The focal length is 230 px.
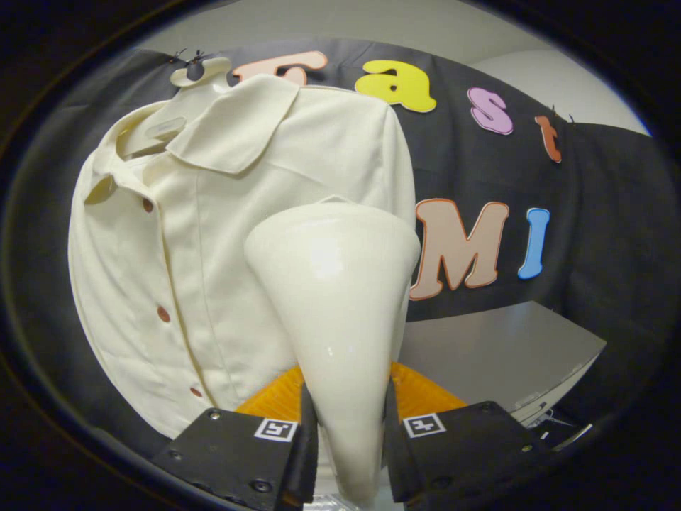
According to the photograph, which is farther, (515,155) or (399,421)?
(515,155)

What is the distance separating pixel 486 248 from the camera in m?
0.60

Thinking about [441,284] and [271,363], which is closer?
[271,363]

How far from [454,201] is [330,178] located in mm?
539

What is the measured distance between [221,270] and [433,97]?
2.485ft

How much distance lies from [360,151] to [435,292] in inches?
22.83

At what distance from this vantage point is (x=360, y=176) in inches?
5.78

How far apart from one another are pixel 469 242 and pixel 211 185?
2.146 feet

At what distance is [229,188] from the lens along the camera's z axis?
0.425ft

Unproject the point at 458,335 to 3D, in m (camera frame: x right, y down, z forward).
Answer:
(0.222, 0.174, 0.367)

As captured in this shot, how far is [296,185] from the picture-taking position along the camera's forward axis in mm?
137

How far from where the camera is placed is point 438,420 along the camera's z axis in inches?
2.21

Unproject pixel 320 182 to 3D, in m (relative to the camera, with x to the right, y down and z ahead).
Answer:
(-0.013, -0.054, 0.141)

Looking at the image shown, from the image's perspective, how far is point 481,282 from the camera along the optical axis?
0.62 m

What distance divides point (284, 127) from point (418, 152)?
1.671 feet

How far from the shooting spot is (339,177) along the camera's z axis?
144 millimetres

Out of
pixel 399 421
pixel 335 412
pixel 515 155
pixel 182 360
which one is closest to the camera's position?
pixel 399 421

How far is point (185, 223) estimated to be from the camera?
0.12 meters

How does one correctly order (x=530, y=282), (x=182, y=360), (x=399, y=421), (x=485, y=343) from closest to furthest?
(x=399, y=421) → (x=182, y=360) → (x=485, y=343) → (x=530, y=282)

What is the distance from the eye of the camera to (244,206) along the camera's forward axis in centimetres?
13.2

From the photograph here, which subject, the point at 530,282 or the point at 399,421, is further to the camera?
the point at 530,282

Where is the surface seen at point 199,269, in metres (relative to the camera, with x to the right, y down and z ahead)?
(-0.092, 0.010, 0.128)

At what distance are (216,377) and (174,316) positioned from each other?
6.3 cm
